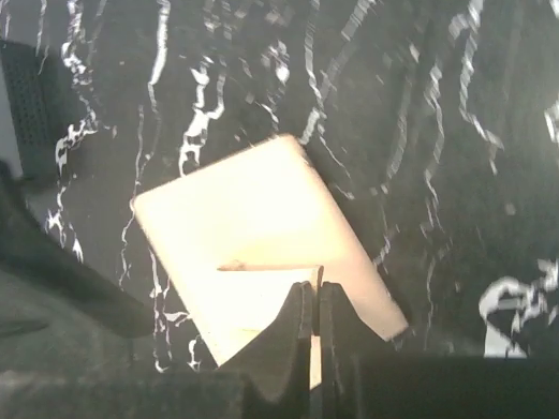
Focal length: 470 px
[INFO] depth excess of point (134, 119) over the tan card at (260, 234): 4.2 inches
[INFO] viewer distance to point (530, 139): 6.7 inches
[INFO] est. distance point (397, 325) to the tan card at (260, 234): 2.8 inches
